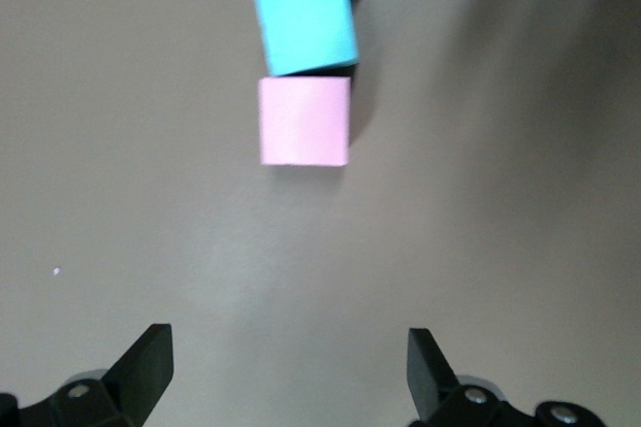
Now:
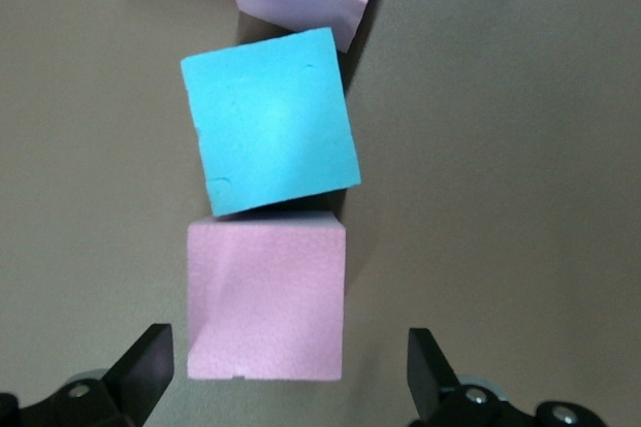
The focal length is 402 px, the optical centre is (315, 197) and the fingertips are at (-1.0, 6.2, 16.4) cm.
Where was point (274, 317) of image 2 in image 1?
[308, 129]
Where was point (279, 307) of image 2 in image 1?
[311, 124]
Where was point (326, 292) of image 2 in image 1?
[336, 115]
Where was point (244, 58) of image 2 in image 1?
out of view
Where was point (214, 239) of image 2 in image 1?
[272, 87]
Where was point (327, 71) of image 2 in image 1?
out of view
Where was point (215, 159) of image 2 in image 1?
[273, 43]
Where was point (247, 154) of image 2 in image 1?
[291, 40]
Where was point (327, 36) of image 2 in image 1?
out of view
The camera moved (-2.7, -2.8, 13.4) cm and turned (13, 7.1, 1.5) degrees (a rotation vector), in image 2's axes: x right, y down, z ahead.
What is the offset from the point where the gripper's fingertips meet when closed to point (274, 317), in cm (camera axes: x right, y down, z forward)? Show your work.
Same point in image 1: (308, 129)
Lens distortion: small
Without the rotation = (308, 129) rotated by (-13, -7.1, -1.5) degrees = (257, 222)
Shift in y = 222 - 317 = -95 px
Pixels from centre = 222 - 197 = 25 px
Depth = (focal length * move down - pixels from centre * move ahead) / shift = (402 * (-2.8) - 25 * 13.4) / (-95) = (-1125.6 - 335) / (-95) = -1460.6 / (-95) = 15.4 cm
Right of the camera = (x - centre x) * depth / focal length = (274 - 315) * 15.4 / 402 = -1.6 cm
Down from the camera = (y - centre y) * depth / focal length = (317 - 197) * 15.4 / 402 = 4.6 cm
Offset = (right, down, depth) - fingertips = (-1.6, 4.6, 15.4) - (-1.0, 6.2, 16.4) = (-0.6, -1.6, -1.0) cm
Between the fingers? maybe
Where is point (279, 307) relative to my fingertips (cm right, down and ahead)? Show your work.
Same point in image 1: (311, 124)
Lens distortion: small
Without the rotation = (311, 124) rotated by (-13, -7.1, -1.5) degrees = (260, 217)
Shift in y = 217 - 307 = -90 px
Pixels from centre = 217 - 197 = 20 px
Depth = (focal length * move down - pixels from centre * move ahead) / shift = (402 * (-2.8) - 20 * 13.4) / (-90) = (-1125.6 - 268) / (-90) = -1393.6 / (-90) = 15.5 cm
Right of the camera = (x - centre x) * depth / focal length = (279 - 315) * 15.5 / 402 = -1.4 cm
Down from the camera = (y - centre y) * depth / focal length = (307 - 197) * 15.5 / 402 = 4.2 cm
Offset = (right, down, depth) - fingertips = (-1.4, 4.2, 15.5) - (-1.0, 6.2, 16.4) = (-0.4, -2.0, -0.9) cm
Between the fingers? no
